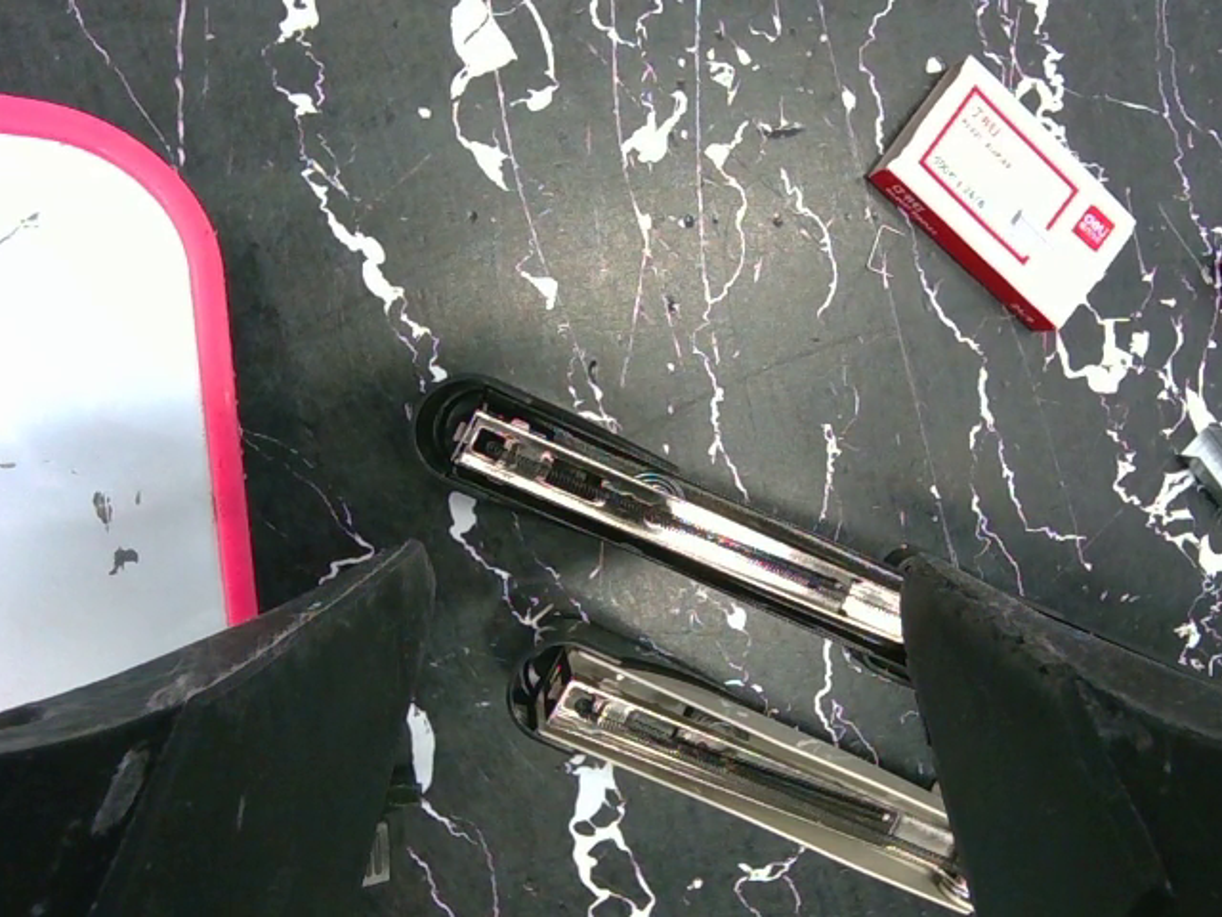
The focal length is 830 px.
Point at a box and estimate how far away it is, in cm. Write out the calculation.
Position in the image: (988, 182)
Edges: (917, 114), (1097, 282)
Size in the image = sqrt((1097 - 917)^2 + (282 - 114)^2) = 246 px
Physical size ≈ 7.0 cm
Depth = focal length * physical size / size in the image = 830 * 7.0 / 246 = 23.6 cm
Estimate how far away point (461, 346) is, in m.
0.211
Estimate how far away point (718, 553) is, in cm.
21.0
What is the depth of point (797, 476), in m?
0.233
